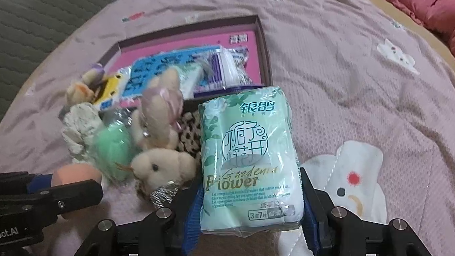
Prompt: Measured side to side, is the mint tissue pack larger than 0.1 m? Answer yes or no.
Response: no

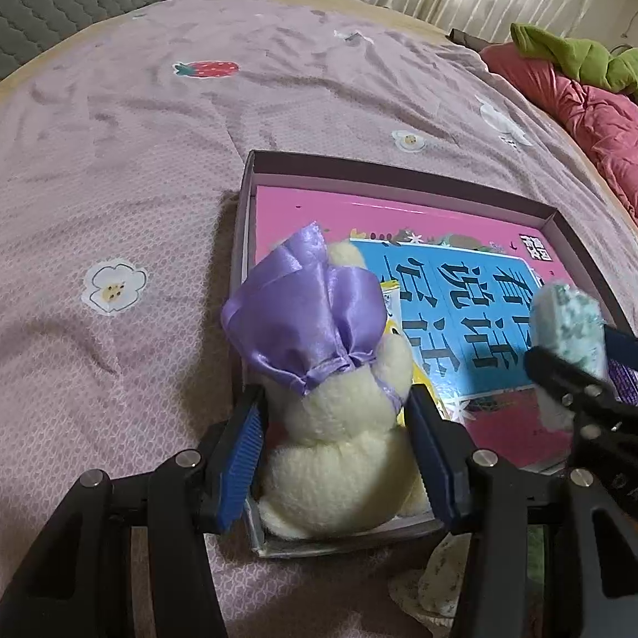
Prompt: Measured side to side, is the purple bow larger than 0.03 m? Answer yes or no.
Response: yes

